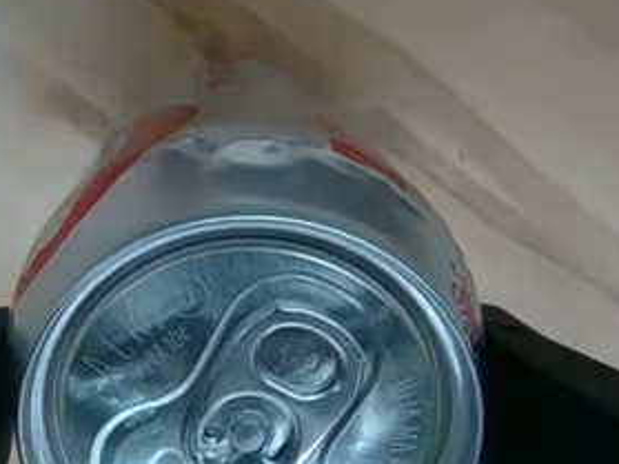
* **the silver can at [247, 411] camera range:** 8.4 centimeters
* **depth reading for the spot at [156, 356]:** 8.2 centimeters
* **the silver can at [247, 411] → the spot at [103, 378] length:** 1.7 centimeters
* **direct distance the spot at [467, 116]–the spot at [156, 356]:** 14.4 centimeters
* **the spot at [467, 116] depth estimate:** 20.5 centimeters
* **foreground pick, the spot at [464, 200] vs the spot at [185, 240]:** The spot at [185, 240]
